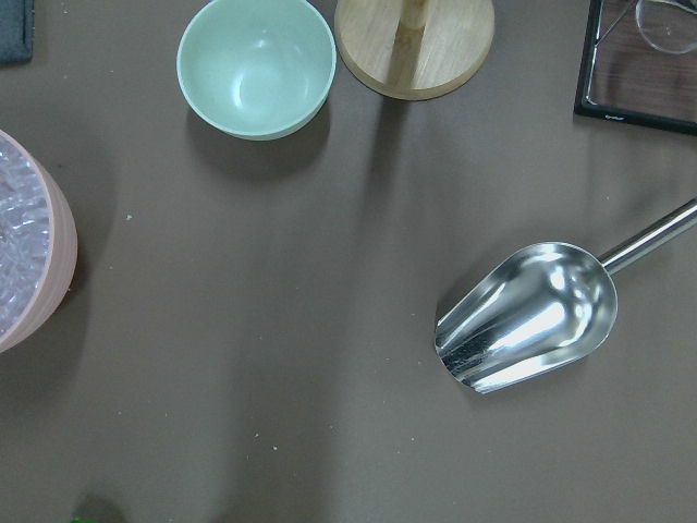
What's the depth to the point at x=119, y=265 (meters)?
0.460
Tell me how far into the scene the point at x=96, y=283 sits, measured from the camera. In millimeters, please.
458
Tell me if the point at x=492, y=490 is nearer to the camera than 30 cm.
No
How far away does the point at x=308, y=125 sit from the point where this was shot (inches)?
18.6
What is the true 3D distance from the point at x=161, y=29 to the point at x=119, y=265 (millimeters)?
233
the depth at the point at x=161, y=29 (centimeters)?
49.2
